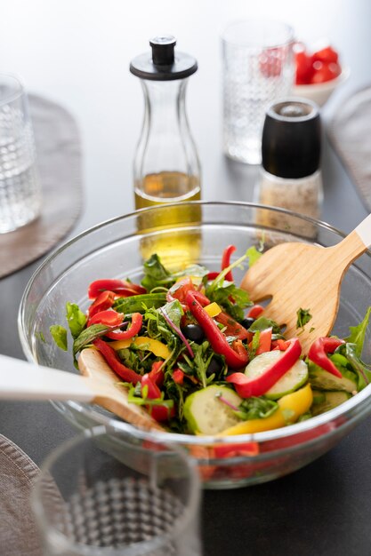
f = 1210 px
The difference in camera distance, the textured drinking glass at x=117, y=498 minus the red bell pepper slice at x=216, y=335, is -13.4 cm.
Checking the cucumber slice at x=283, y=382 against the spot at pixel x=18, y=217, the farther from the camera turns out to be the spot at pixel x=18, y=217.
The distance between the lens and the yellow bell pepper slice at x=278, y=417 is 74.9 cm.
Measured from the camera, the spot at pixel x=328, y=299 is 85.4 cm away.
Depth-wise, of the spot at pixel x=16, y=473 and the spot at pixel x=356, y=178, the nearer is the spot at pixel x=16, y=473.
